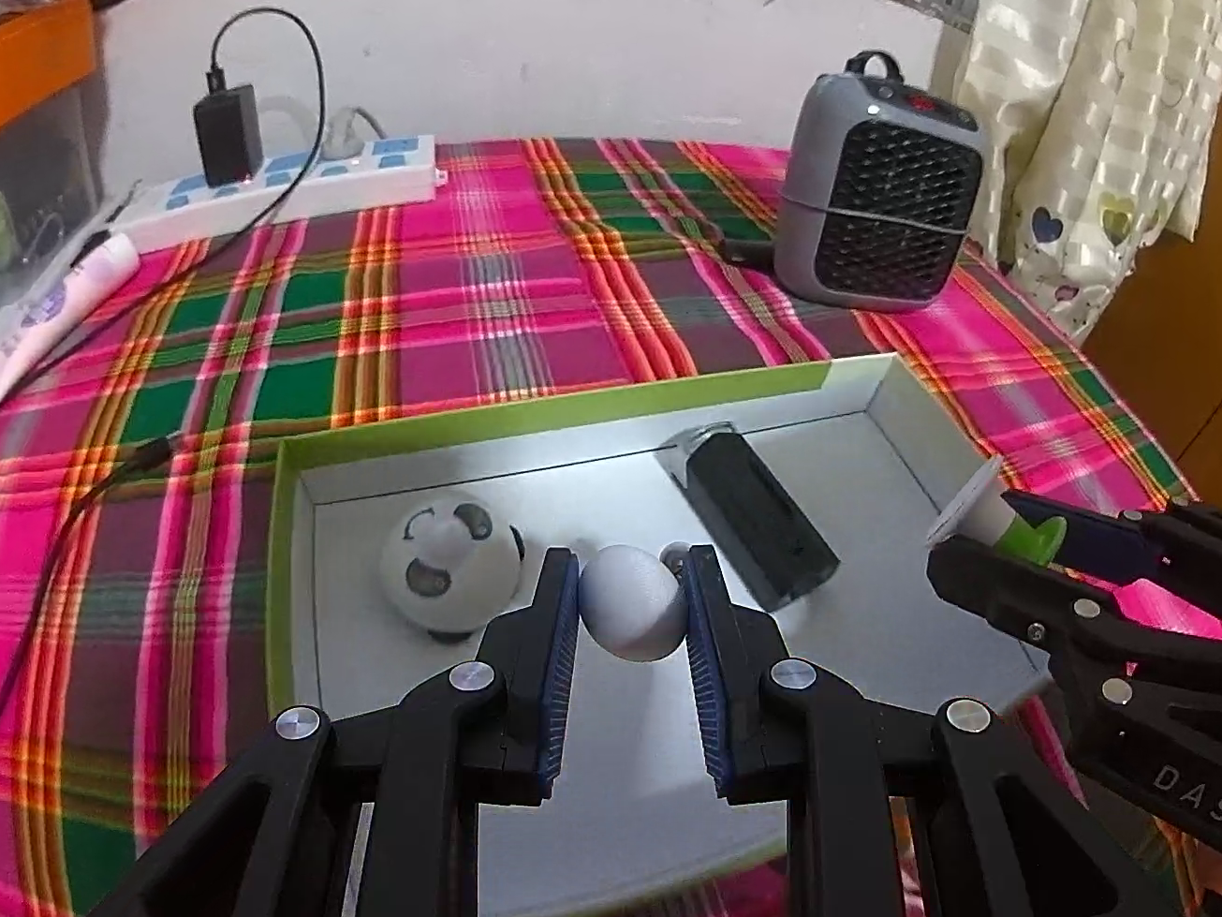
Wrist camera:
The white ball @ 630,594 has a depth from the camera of 10.4 centimetres.
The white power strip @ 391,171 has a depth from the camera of 33.2 centimetres.
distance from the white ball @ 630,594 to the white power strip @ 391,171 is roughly 33.7 centimetres
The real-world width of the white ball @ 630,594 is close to 2.4 centimetres.
